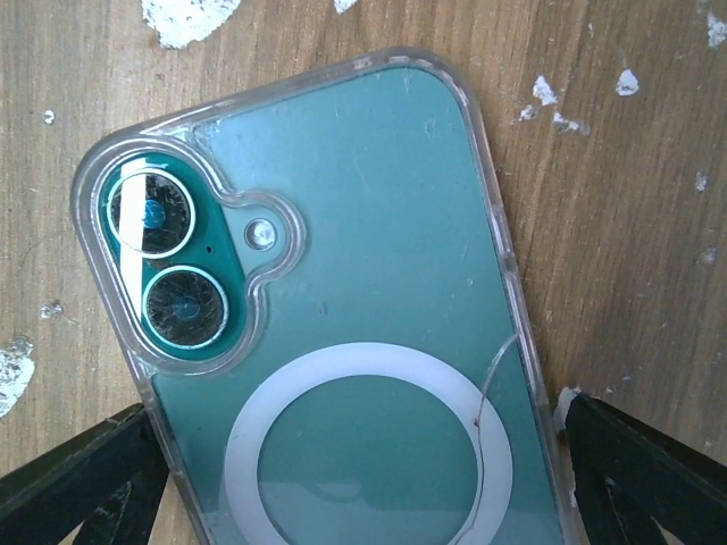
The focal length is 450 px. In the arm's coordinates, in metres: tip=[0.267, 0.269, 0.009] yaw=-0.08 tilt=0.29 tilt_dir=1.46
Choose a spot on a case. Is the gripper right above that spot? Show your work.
Case: pixel (319, 318)
Going straight down, the gripper lands at: (367, 426)
Error right in the image ≈ -0.009 m
Error up in the image ≈ 0.024 m
Image right, in the arm's axes = (cos(yaw), sin(yaw)) = (cos(-0.08), sin(-0.08)) = (0.997, -0.080)
Image up, in the arm's axes = (-sin(yaw), cos(yaw)) = (0.080, 0.997)
Move = error right · image right + error up · image up = -0.009 · (0.997, -0.080) + 0.024 · (0.080, 0.997) = (-0.007, 0.025) m
Goal = tip + move = (0.267, 0.269) + (-0.007, 0.025) = (0.260, 0.294) m
Length of the move = √((-0.007)² + 0.025²) = 0.026 m
Lined up (within 0.02 m)? 0.026 ≥ 0.02, so no
